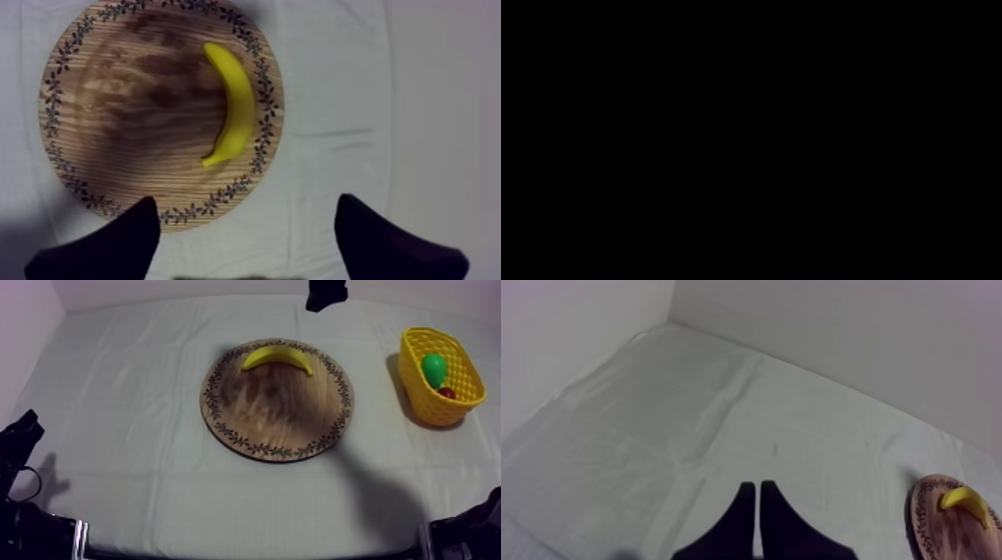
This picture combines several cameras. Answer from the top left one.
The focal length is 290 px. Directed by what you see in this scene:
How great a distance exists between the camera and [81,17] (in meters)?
0.27

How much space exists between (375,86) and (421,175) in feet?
0.57

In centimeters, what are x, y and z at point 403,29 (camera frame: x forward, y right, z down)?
(42.7, 24.8, -19.3)

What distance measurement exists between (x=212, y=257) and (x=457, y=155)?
418mm

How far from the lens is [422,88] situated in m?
0.42

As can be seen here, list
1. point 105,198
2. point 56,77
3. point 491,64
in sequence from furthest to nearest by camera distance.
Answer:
point 491,64 → point 105,198 → point 56,77

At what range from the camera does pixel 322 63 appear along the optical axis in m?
0.40

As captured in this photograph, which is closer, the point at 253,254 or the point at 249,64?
the point at 249,64

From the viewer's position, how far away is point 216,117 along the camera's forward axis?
0.35 m

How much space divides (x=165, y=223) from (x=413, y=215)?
0.41m

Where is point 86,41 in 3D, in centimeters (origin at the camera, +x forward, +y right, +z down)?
(27.9, -20.0, -11.6)

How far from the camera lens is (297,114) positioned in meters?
0.39

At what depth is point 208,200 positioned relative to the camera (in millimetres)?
356

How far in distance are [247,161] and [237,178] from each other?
25 millimetres

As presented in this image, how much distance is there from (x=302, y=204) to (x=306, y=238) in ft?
0.20

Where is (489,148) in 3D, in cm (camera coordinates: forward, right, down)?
(37.9, 39.5, 1.4)

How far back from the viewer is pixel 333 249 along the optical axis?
1.511 feet

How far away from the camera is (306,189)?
1.373 ft

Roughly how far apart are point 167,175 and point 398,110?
0.38 m

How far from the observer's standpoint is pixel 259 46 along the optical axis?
350mm

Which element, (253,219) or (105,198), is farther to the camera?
(253,219)

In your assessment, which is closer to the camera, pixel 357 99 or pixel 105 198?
pixel 105 198

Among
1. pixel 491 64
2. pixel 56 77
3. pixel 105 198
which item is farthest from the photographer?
pixel 491 64
